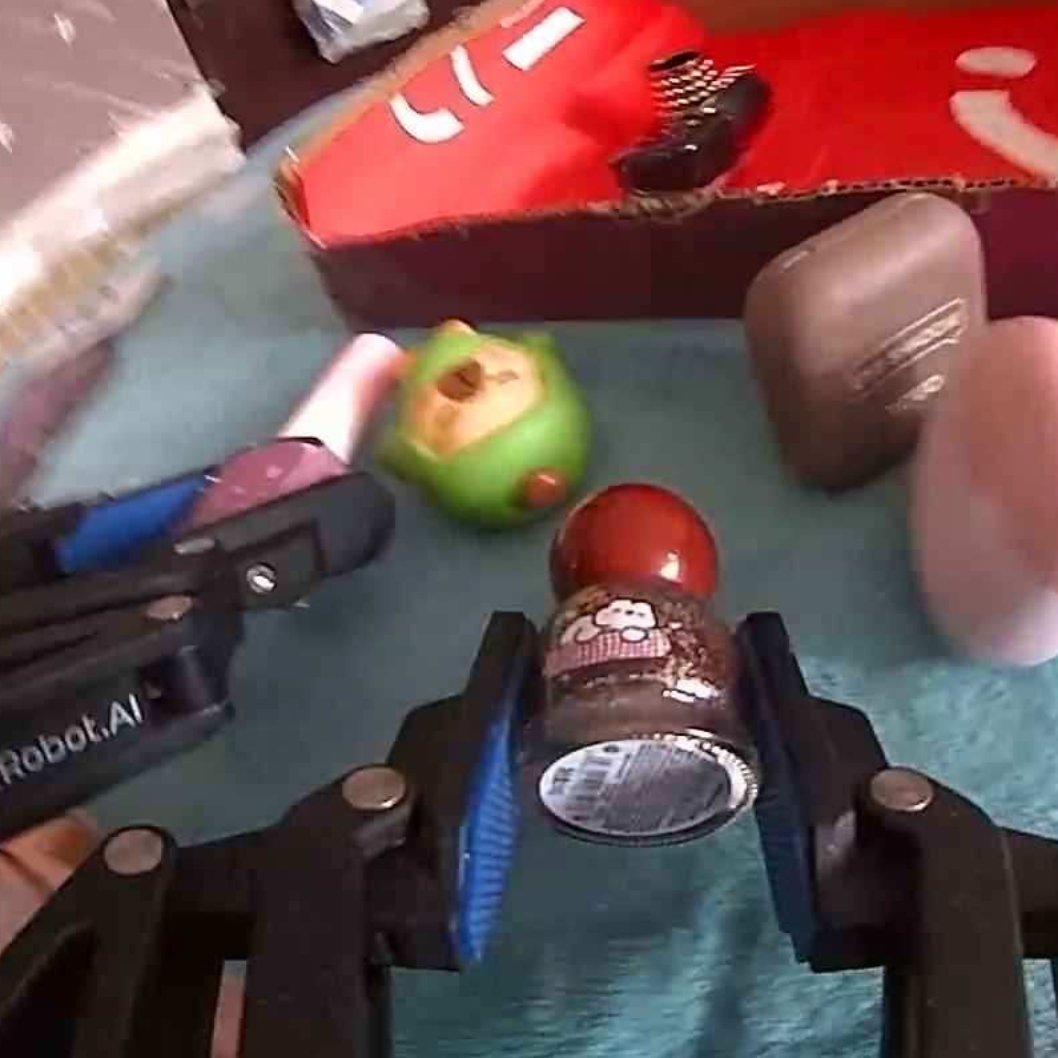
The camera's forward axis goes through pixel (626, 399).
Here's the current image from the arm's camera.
How is the small glittery bottle positioned relative to the camera? Give its x, y, z in mm, where the axes are x right, y up, z backward. -> 0, -27, -98
